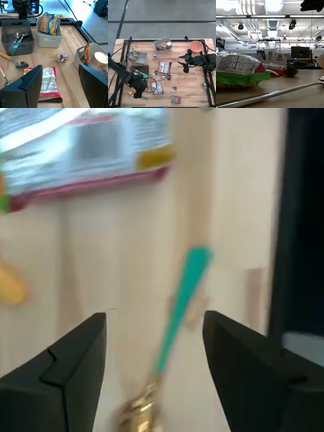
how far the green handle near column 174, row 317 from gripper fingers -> My estimate: 5.6 in.
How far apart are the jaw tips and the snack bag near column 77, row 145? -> About 4.7 in from the snack bag near column 77, row 145.
